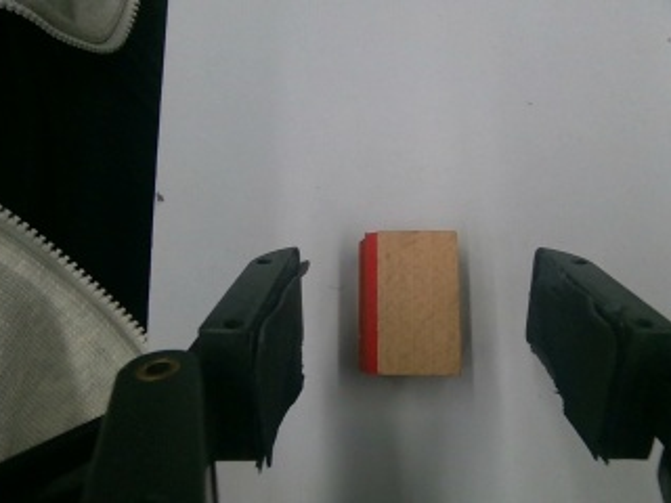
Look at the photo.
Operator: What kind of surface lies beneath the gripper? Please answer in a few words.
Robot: A plain, pale, smooth surface.
Operator: i need the depth for the point at pixel (9, 315)
Use centimetres. Just the number.
Robot: 15.5
Operator: Could you work out the distance between the point at pixel (9, 315) and the spot at pixel (309, 447), in centimetres? Just the number.
Robot: 10.6
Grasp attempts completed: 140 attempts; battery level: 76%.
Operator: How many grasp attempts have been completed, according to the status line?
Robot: According to the status line, 140 grasp attempts have been completed.
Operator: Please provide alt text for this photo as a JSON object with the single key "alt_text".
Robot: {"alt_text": "A small brown block with a red side rests on a pale surface between two dark gripper fingers."}
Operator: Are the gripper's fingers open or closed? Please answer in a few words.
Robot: Open.
Operator: checking depth order, the small wooden block at pixel (412, 304) or the spot at pixel (554, 361) nearer the camera?
Robot: spot at pixel (554, 361)
Operator: Tell me the distance between the small wooden block at pixel (412, 304) and the spot at pixel (378, 397). Use centimetres. Just the number.
Robot: 3.1
